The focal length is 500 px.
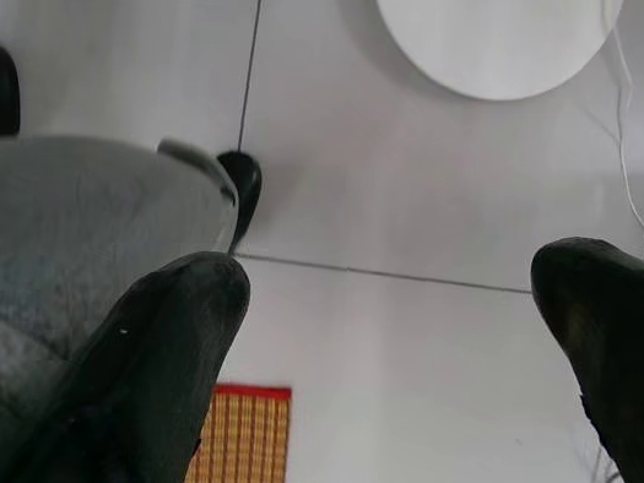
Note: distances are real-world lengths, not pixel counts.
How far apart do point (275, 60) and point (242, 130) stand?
0.092 metres

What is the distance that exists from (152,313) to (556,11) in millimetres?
620

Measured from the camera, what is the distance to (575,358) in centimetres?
8.8

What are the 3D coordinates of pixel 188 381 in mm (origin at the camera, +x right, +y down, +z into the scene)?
(-20, 21, 77)

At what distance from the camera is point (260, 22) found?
0.577m

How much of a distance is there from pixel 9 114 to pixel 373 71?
0.419m

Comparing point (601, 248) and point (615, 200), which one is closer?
point (601, 248)

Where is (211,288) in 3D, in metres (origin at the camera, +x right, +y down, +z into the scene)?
(-0.019, 0.008, 0.087)

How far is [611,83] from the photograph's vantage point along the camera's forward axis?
2.021 ft

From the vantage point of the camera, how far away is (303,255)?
24.74 inches

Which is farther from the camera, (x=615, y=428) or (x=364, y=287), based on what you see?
(x=364, y=287)

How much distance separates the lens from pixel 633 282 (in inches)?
2.85

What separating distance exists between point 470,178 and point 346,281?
0.209 metres

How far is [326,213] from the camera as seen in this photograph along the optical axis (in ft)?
2.048

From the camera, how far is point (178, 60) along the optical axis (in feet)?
1.861

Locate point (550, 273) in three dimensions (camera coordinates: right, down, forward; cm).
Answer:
(4.4, 0.6, 9.5)

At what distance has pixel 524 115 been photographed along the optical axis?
2.015ft

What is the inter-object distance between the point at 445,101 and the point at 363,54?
0.117 metres

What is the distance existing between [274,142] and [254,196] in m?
0.070

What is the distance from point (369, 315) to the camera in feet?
2.159

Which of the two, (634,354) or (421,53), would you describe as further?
(421,53)
